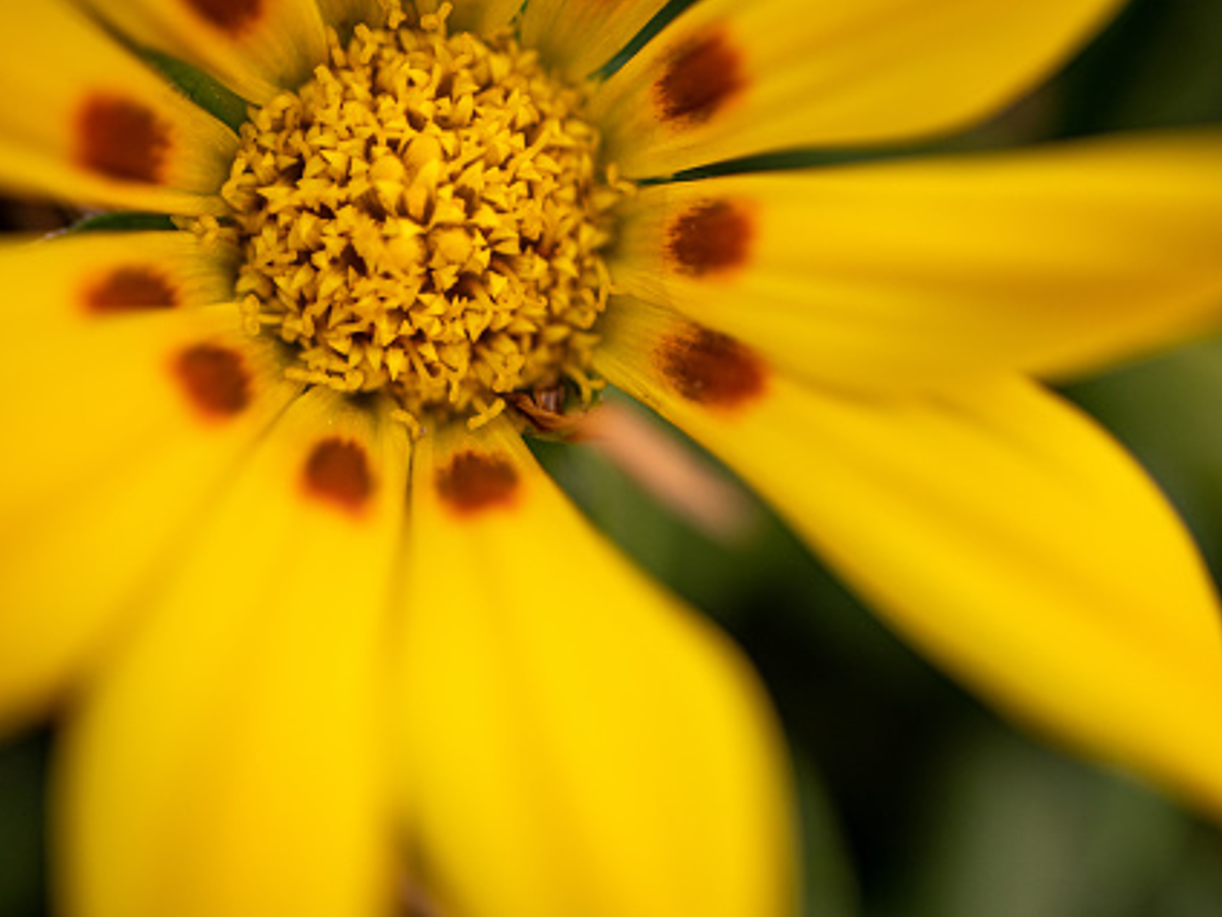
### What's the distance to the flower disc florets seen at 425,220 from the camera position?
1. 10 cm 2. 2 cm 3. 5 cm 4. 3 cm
1

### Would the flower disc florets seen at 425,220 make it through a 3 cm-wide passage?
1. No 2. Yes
2

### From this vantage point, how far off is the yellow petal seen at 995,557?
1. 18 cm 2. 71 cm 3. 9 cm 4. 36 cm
3

